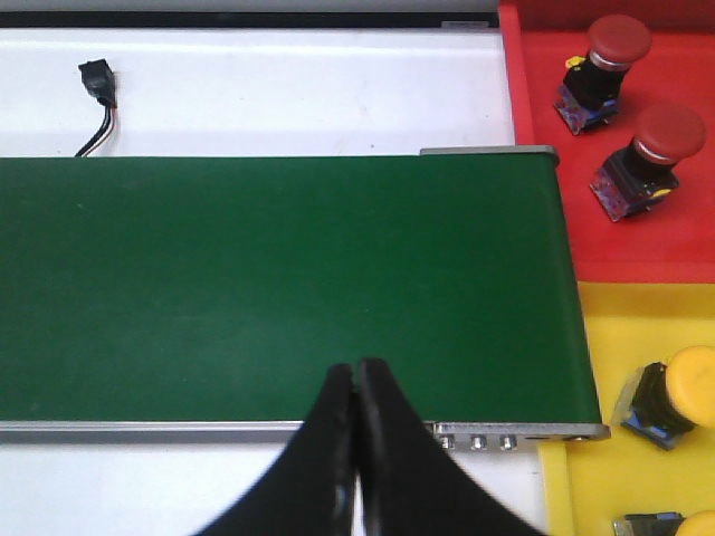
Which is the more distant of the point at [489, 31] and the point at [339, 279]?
the point at [489, 31]
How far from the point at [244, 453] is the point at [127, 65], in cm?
approx. 31.9 centimeters
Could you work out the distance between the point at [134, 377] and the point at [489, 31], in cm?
approx. 37.5 centimeters
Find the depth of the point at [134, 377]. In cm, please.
approx. 26.8 centimeters
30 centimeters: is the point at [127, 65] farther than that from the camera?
yes
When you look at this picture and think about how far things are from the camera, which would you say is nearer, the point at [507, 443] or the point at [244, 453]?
the point at [507, 443]
